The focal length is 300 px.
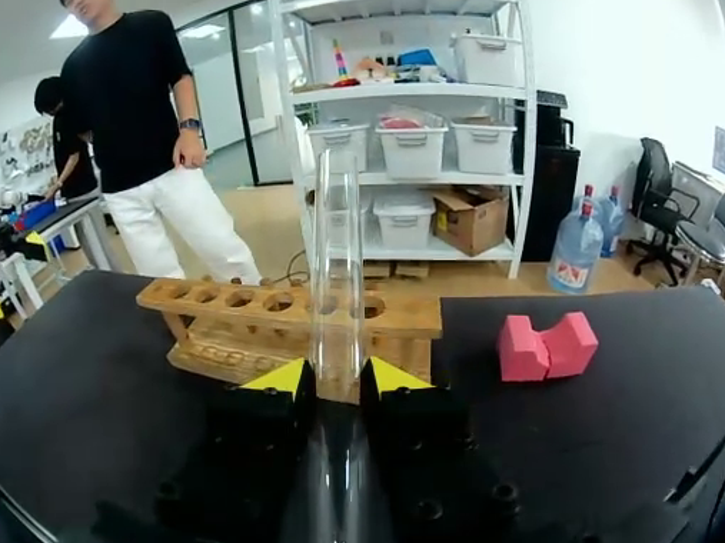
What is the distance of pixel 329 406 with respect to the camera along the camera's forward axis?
0.307 ft

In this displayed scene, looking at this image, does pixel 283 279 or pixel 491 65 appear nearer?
pixel 491 65

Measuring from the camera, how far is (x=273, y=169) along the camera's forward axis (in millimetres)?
3373

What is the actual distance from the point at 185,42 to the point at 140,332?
4.152 m

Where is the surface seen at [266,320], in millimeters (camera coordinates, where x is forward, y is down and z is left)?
(184, 32, 60)

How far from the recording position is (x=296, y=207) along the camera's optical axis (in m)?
2.666

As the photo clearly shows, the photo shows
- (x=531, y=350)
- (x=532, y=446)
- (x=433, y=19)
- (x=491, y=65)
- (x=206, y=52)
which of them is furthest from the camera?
(x=206, y=52)

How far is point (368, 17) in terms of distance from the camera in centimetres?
128.2

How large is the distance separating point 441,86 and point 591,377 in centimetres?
125.5

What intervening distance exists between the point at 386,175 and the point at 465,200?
40.4 centimetres

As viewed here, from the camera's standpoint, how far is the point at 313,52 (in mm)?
1425

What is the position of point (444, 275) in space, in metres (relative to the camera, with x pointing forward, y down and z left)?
(1.641, 0.023, -0.453)

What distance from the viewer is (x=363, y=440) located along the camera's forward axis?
0.088 meters

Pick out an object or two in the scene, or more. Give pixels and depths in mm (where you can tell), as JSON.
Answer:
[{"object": "test tube", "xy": [338, 247]}, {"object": "rack", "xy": [200, 299], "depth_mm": 211}]

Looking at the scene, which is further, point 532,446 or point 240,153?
point 240,153

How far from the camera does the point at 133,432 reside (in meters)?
0.176

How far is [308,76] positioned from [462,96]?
910mm

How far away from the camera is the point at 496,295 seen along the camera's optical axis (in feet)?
4.787
